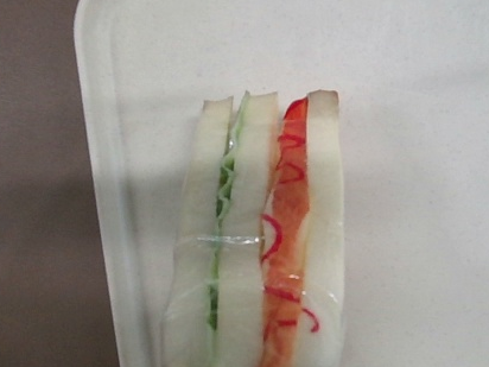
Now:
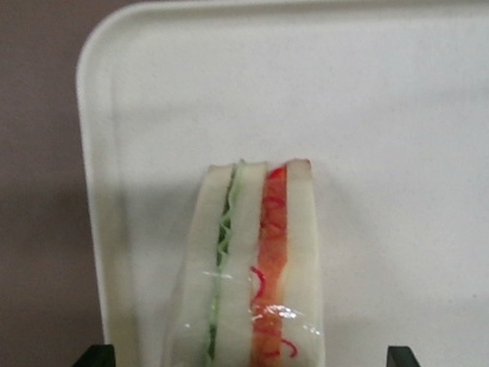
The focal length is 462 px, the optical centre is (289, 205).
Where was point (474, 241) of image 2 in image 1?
out of view
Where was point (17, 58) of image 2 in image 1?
[11, 13]
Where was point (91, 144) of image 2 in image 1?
[92, 101]
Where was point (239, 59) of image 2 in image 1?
[243, 8]
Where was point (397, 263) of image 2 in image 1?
[412, 220]
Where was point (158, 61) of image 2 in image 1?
[159, 11]
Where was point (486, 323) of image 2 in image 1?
out of view
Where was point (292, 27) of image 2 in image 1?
out of view
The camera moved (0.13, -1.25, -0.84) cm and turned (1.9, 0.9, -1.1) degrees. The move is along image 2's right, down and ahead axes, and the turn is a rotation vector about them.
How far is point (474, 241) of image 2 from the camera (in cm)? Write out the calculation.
Match in image 1: out of view, so can't triangulate
Estimated depth ≈ 21.6 cm
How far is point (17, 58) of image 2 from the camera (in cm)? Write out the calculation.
Match in image 1: (11, 13)
Lens distortion: small
With the camera's turn undone = (11, 13) rotated by (-1.9, -0.9, 1.1) degrees = (8, 24)
Parallax in y = 24 − 58 = -34 px
Pixels from centre = 24 − 205 = -181 px
Depth = (focal length × move down − pixels from centre × move ahead) ÷ parallax = (462 × (-1.25) − (-181) × (-0.84)) ÷ (-34) = (-577.5 − 152.04) ÷ (-34) = -729.54 ÷ (-34) = 21.5 cm
